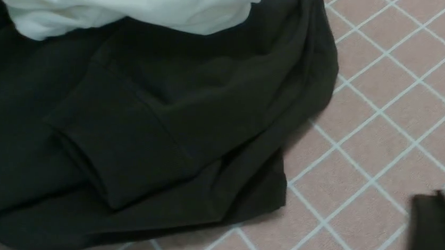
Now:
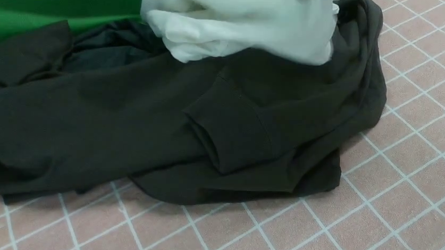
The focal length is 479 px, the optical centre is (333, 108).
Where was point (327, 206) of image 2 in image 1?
[271, 234]
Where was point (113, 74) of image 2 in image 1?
out of view
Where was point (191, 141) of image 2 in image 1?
[62, 163]
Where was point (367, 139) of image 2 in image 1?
[317, 127]
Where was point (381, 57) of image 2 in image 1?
[327, 4]
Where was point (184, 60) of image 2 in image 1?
[38, 37]
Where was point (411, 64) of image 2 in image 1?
[366, 13]
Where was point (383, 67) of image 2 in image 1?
[331, 19]
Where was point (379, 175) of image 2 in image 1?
[338, 180]
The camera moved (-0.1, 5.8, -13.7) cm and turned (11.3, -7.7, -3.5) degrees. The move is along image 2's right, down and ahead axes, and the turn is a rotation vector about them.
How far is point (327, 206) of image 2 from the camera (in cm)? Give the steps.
In image 1: (271, 234)
Lens distortion: small
With the camera's turn undone = (271, 234) rotated by (-11.3, 7.7, 3.5) degrees = (323, 338)
Shift in y = 338 − 206 = 132 px
Pixels from centre = 338 − 108 = 230 px
Depth = (focal length × move down − pixels from centre × move ahead) ÷ shift = (479 × 5.8 − 230 × (-13.7)) ÷ 132 = (2778.2 − (-3151)) ÷ 132 = 5929.2 ÷ 132 = 44.9 cm
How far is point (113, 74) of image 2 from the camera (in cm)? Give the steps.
In image 1: out of view, so can't triangulate
Depth ≈ 50.2 cm
